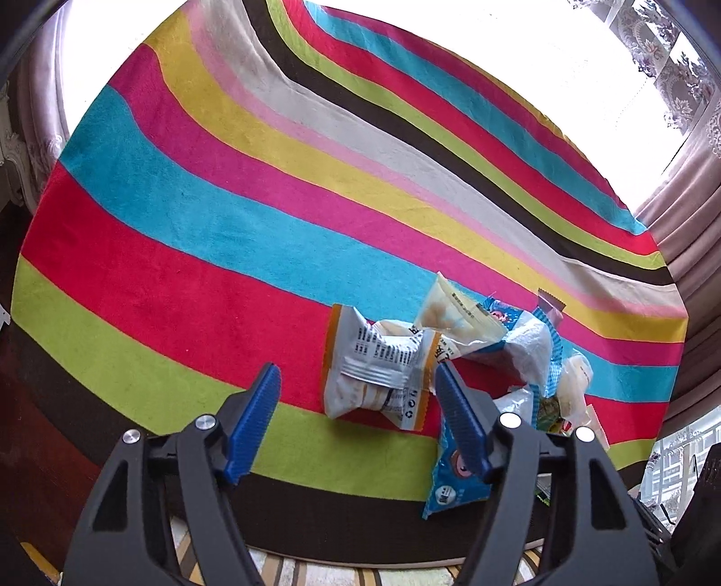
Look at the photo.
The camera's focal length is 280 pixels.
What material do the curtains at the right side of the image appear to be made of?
Fabric

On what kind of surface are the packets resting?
A cloth with multicoloured stripes

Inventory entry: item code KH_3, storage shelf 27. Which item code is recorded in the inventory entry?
The recorded item code is KH_3.

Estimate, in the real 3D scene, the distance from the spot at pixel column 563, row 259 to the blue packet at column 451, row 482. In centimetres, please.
Approx. 40.8 cm.

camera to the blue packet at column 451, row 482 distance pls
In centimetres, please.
Approx. 12.1 cm.

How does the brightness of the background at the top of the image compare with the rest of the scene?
The background at the top is overexposed and appears almost entirely white.

